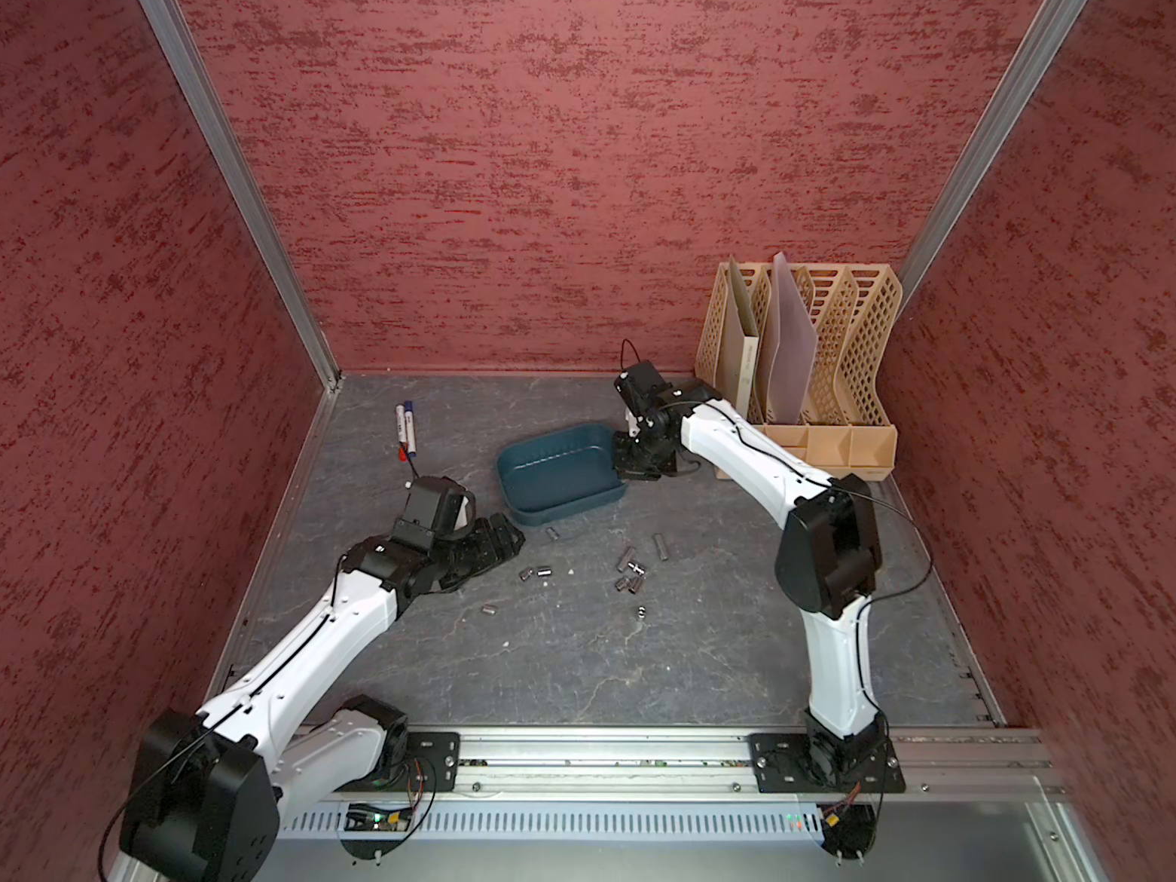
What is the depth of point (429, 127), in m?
0.852
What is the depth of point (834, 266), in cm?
104.6
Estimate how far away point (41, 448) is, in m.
0.580
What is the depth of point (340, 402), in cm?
121.3
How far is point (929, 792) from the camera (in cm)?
73.5
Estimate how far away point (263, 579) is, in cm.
97.2
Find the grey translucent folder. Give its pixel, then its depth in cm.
(789, 362), 105.0 cm
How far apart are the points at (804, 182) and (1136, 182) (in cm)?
40.9
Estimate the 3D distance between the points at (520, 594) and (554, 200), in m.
0.673
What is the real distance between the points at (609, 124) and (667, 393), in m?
0.460
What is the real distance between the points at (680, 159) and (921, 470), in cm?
73.0
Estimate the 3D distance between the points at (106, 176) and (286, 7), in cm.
32.6
